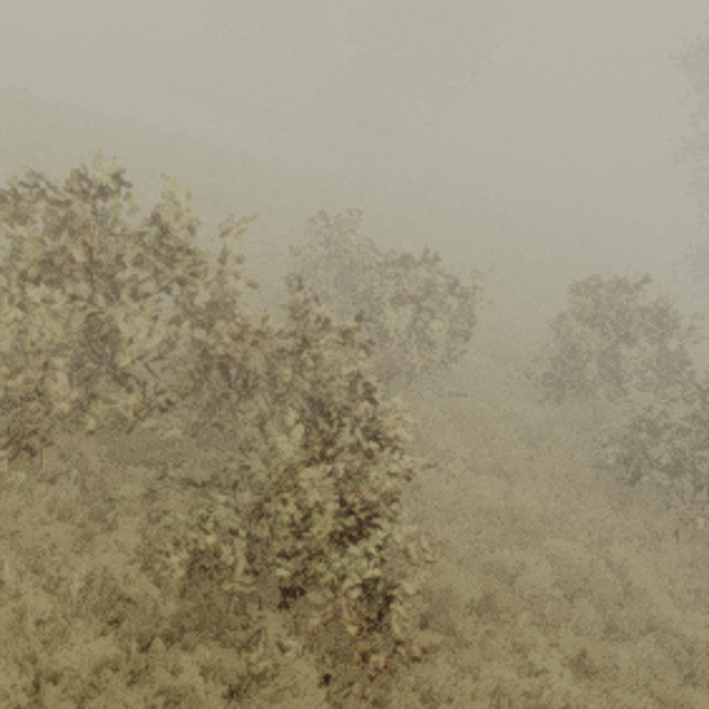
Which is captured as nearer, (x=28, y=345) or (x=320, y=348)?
(x=28, y=345)

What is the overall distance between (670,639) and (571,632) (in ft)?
6.68

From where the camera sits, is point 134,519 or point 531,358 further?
point 531,358

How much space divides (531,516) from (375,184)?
2623 centimetres

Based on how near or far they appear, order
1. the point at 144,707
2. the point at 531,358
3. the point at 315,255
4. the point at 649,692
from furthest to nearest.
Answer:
the point at 531,358
the point at 315,255
the point at 649,692
the point at 144,707

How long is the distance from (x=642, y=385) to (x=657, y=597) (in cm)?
550

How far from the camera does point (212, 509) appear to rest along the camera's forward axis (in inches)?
285

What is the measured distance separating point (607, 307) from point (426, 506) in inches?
275

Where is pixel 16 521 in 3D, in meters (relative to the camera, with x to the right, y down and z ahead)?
(-3.43, 1.69, 7.63)

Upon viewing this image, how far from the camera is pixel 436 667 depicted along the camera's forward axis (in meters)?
8.07

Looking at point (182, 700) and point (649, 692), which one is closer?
point (182, 700)

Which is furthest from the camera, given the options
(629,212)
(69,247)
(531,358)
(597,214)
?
(629,212)

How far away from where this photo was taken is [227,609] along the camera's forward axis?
25.1 feet

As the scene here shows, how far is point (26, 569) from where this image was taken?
7066 millimetres

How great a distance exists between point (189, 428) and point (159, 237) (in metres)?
2.98

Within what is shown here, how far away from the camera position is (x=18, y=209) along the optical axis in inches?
301

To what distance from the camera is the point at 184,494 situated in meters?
8.53
